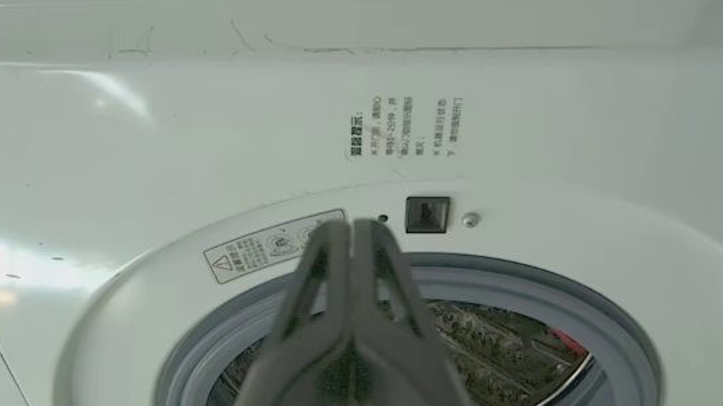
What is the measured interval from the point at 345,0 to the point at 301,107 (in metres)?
0.062

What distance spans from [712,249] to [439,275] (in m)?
0.141

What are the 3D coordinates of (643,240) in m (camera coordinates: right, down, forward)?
(0.147, 0.019, 0.351)

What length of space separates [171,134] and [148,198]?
0.039 meters

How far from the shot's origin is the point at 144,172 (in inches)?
11.60

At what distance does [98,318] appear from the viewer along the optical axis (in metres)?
0.375

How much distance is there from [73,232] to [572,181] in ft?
0.775

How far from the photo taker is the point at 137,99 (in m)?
0.272

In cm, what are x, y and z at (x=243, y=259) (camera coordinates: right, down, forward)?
(-6.4, 3.0, 35.6)

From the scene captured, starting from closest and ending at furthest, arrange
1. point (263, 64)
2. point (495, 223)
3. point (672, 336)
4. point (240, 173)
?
1. point (263, 64)
2. point (240, 173)
3. point (495, 223)
4. point (672, 336)

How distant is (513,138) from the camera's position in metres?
0.287

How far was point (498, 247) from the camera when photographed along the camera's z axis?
355mm

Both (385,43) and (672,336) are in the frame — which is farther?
(672,336)

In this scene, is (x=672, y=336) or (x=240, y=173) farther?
(x=672, y=336)

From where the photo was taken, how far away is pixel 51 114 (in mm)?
276

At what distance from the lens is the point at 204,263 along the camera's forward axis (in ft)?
1.169

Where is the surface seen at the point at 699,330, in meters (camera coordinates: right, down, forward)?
(0.203, 0.076, 0.402)

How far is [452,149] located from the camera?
0.289m

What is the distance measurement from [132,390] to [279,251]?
0.160 m

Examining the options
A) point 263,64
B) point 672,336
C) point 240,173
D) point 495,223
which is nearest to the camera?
point 263,64

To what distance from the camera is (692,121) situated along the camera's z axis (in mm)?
284

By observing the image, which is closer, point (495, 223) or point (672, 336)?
point (495, 223)

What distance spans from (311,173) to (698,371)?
29.8 centimetres
